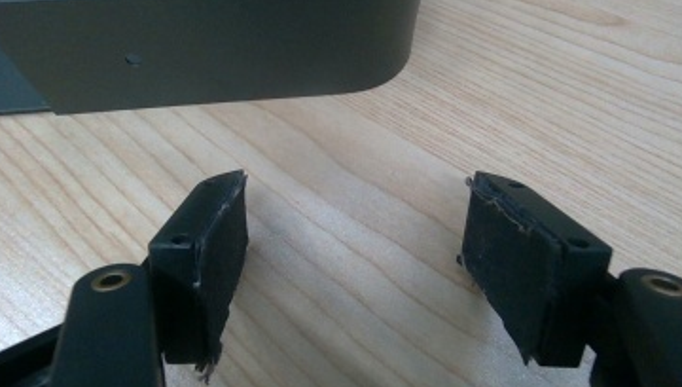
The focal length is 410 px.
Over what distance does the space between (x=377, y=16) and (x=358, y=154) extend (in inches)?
1.54

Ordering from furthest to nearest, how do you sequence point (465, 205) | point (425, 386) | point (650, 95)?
point (650, 95) → point (465, 205) → point (425, 386)

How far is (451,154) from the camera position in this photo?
125 millimetres

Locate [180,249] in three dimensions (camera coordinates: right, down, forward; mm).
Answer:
(-24, 8, 60)

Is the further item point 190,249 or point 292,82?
point 292,82

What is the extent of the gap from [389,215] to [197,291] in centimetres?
6.4

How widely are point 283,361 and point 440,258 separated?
47mm

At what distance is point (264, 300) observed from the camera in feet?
0.334

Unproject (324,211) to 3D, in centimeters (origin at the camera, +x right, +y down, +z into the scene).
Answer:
(-0.5, 0.5, 11.4)

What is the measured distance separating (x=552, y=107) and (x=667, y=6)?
0.247ft

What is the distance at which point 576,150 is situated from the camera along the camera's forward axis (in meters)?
0.128

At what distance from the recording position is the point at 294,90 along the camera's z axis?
0.429 ft

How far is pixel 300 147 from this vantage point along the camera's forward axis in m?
0.124

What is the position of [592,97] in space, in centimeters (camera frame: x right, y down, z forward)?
(8.2, -3.1, 13.9)

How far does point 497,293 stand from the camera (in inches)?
3.18

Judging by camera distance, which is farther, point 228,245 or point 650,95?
point 650,95

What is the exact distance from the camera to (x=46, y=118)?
12.5 cm

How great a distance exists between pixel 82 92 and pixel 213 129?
40 mm

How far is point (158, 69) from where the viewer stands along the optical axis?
0.115 meters

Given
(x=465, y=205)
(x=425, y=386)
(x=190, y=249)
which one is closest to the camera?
(x=190, y=249)

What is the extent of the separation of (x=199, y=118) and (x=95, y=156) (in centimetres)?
3.3

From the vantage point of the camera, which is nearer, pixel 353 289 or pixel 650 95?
pixel 353 289

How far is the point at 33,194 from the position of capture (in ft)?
0.367
